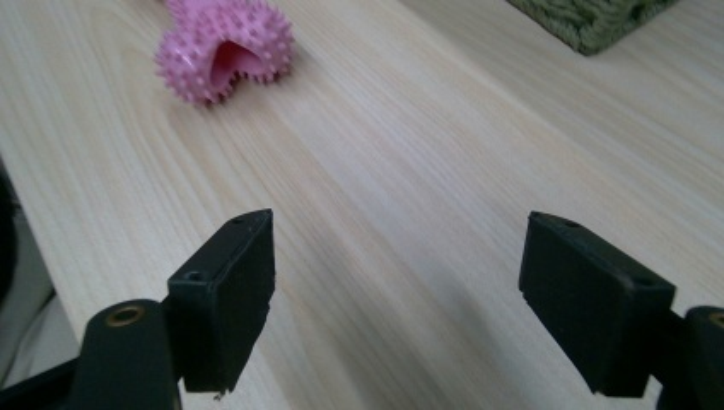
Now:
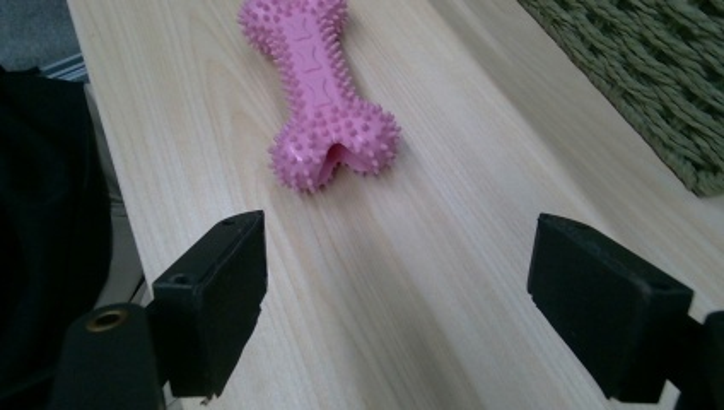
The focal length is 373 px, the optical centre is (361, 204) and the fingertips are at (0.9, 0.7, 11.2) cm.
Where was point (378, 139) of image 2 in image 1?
[266, 28]
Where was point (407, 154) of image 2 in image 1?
[306, 60]
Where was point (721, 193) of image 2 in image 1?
[603, 45]
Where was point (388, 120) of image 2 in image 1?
[275, 12]
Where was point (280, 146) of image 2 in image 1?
[163, 46]
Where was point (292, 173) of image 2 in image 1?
[179, 72]
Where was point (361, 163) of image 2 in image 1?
[255, 60]
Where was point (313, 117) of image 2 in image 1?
[196, 17]
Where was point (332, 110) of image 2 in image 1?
[216, 9]
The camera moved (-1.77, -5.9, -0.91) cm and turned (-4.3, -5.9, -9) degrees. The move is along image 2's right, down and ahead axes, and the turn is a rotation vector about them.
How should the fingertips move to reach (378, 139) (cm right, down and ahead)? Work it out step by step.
In image 1: (266, 28)
Lens distortion: small
Without the rotation = (266, 28) rotated by (4.3, 5.9, 9) degrees = (334, -14)
Shift in y = -14 - 139 = -153 px
Pixels from centre = -14 - 204 = -218 px
Depth = (focal length * move down - pixels from centre * move ahead) / shift = (373 * (-5.9) - (-218) * (-0.91)) / (-153) = (-2200.7 - 198.38) / (-153) = -2399.08 / (-153) = 15.7 cm
Right of the camera = (x - centre x) * depth / focal length = (378 - 361) * 15.7 / 373 = 0.7 cm
Down from the camera = (y - centre y) * depth / focal length = (139 - 204) * 15.7 / 373 = -2.7 cm
From the fingertips = (right, down, depth) - fingertips = (0.7, -2.7, 15.7) - (0.9, 0.7, 11.2) = (-0.2, -3.4, 4.5) cm
Is that point where the fingertips would close? no
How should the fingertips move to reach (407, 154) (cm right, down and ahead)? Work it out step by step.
In image 1: (306, 60)
Lens distortion: small
Without the rotation = (306, 60) rotated by (4.3, 5.9, 9) degrees = (369, 24)
Shift in y = 24 - 154 = -130 px
Pixels from centre = 24 - 204 = -180 px
Depth = (focal length * move down - pixels from centre * move ahead) / shift = (373 * (-5.9) - (-180) * (-0.91)) / (-130) = (-2200.7 - 163.8) / (-130) = -2364.5 / (-130) = 18.2 cm
Right of the camera = (x - centre x) * depth / focal length = (407 - 361) * 18.2 / 373 = 2.2 cm
Down from the camera = (y - centre y) * depth / focal length = (154 - 204) * 18.2 / 373 = -2.4 cm
From the fingertips = (right, down, depth) - fingertips = (2.2, -2.4, 18.2) - (0.9, 0.7, 11.2) = (1.3, -3.1, 7.0) cm
Is that point where the fingertips would close? no
